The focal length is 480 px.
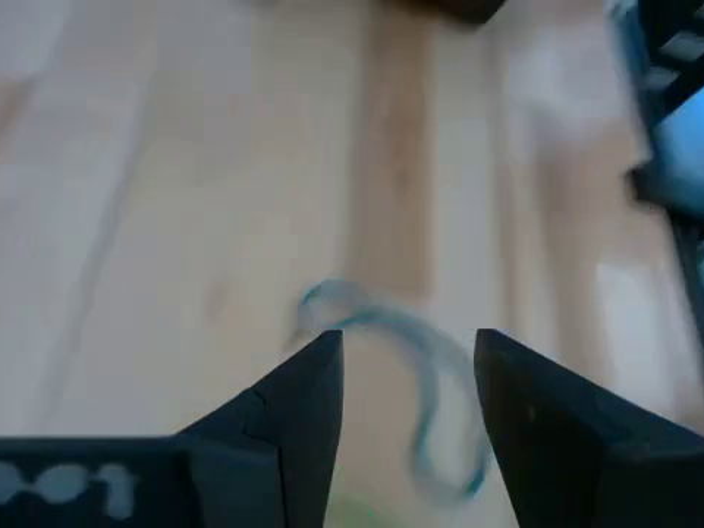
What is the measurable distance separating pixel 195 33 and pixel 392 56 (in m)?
0.103

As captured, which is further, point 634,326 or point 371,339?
point 634,326

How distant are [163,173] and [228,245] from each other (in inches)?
1.64

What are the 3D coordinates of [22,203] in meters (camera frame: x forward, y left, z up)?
(0.181, 0.123, 0.023)

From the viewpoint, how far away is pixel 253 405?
0.070 meters

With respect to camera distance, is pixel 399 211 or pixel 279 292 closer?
pixel 279 292

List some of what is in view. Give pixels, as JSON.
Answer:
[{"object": "teal band", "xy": [426, 368]}]

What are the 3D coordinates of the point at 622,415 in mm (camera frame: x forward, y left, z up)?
(65, -38, -21)

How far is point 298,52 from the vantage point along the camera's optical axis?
249mm

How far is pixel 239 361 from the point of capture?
0.174 metres

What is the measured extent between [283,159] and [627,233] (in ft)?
0.608

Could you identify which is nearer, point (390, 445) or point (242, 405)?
point (242, 405)

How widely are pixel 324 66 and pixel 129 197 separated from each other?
121mm

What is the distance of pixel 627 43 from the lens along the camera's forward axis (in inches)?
13.15

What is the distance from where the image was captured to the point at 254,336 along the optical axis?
0.180 m

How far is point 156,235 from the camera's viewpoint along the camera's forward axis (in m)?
0.188

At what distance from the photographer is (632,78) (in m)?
0.316

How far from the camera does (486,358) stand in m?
0.096
